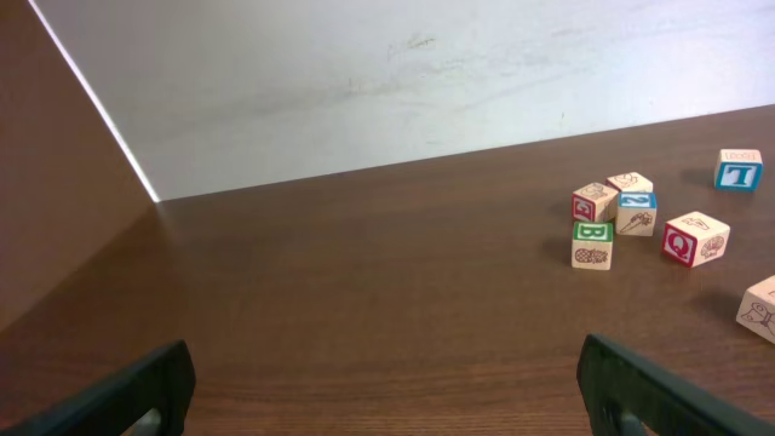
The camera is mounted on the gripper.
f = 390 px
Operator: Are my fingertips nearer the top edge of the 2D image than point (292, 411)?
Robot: yes
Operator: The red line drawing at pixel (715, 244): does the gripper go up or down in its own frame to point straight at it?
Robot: down
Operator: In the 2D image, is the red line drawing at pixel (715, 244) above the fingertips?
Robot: yes
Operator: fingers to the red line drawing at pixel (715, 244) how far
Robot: ~33.9 cm
